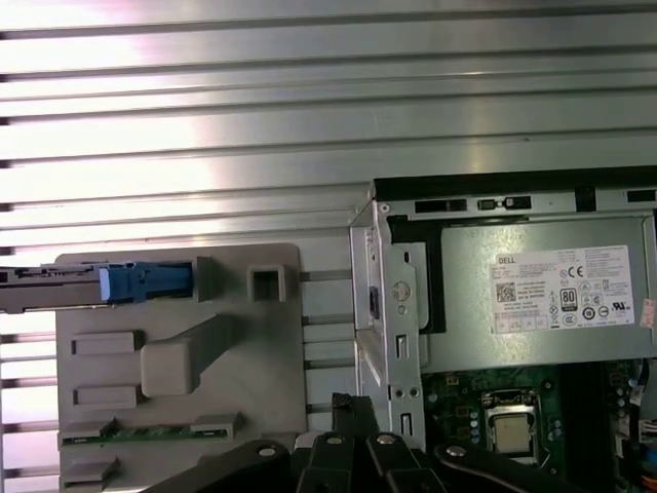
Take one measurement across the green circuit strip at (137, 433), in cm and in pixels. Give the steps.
Actual span: about 12.8 cm
Opposite edges: (70, 437), (225, 430)
Span in pixels = sqrt((225 - 70)^2 + (437 - 430)^2) = 155 px
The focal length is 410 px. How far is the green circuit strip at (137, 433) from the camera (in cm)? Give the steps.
Depth = focal length * actual span / span in pixels = 410 * 12.8 / 155 = 33.9 cm
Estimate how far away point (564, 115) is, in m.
0.38
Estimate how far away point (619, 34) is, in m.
0.39
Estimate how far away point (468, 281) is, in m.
0.21
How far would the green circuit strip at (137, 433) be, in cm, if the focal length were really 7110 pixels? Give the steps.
Depth = focal length * actual span / span in pixels = 7110 * 12.8 / 155 = 587.1 cm
